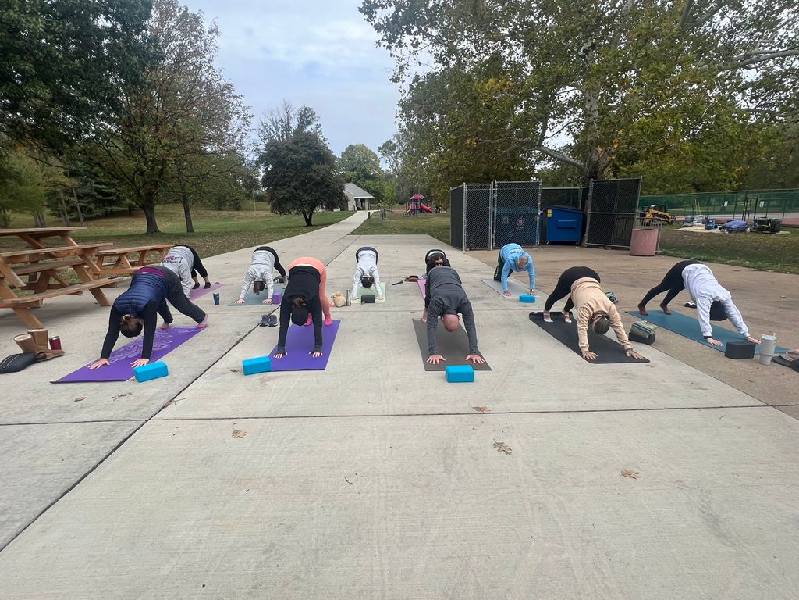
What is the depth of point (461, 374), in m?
4.016
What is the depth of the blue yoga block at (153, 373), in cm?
412.1
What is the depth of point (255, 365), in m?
4.285
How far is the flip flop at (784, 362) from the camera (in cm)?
436.7
